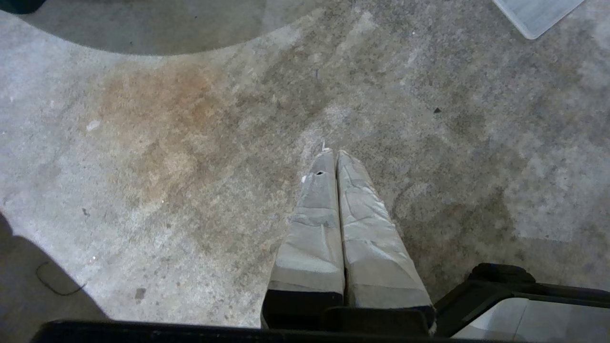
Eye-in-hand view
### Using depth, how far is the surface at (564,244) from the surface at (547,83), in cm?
31.9 centimeters

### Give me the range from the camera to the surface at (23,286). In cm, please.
About 58.7 centimeters from the camera.

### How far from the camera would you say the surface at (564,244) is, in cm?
It's 58.9 centimeters away.

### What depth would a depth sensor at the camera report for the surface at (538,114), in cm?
60.8 centimeters.

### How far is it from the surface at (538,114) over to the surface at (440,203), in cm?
About 26.8 centimeters.

